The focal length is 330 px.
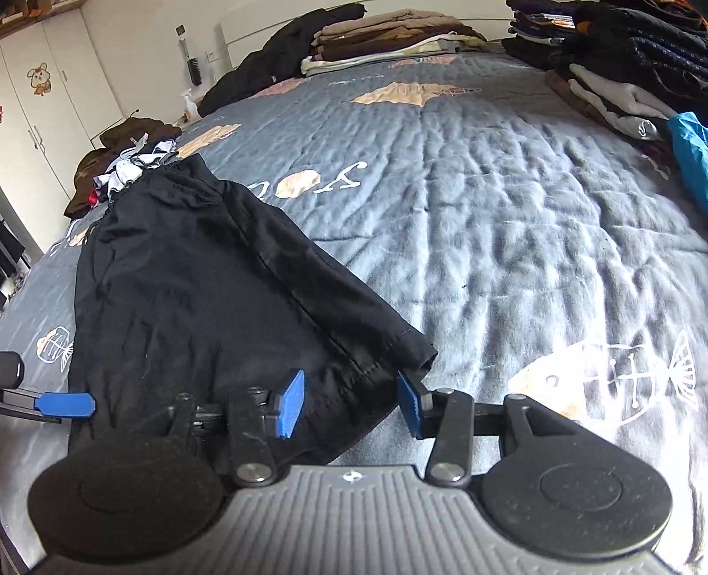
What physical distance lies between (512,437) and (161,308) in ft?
0.875

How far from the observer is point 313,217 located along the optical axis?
1.008 feet

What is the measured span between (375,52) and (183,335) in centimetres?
121.6

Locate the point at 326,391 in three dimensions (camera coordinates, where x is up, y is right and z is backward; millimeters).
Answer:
(-48, -12, -165)

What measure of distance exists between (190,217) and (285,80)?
3.570 feet

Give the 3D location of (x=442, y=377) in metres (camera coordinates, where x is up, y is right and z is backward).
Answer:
(-0.041, 0.048, -0.164)

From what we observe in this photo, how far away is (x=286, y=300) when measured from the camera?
0.724ft

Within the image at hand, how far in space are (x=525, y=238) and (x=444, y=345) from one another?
109 mm

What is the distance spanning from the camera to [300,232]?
0.252m

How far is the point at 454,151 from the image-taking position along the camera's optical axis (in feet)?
1.098

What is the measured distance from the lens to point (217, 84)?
1.197 m

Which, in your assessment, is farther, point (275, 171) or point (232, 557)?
point (275, 171)

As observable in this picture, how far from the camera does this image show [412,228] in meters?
0.258

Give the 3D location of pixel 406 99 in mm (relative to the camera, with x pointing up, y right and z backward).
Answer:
(376, 107, -536)

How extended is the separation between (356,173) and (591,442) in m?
0.347

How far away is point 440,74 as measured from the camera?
2.188 ft

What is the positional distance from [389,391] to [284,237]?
152 millimetres

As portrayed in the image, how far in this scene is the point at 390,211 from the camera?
0.932 ft

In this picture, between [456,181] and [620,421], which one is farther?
[456,181]

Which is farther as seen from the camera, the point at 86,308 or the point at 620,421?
the point at 86,308

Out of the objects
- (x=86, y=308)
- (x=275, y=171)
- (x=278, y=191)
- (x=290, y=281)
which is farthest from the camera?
(x=275, y=171)

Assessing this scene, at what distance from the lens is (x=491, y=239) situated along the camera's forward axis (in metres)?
0.226

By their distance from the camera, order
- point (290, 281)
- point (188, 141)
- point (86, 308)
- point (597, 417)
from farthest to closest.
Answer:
point (188, 141)
point (86, 308)
point (290, 281)
point (597, 417)
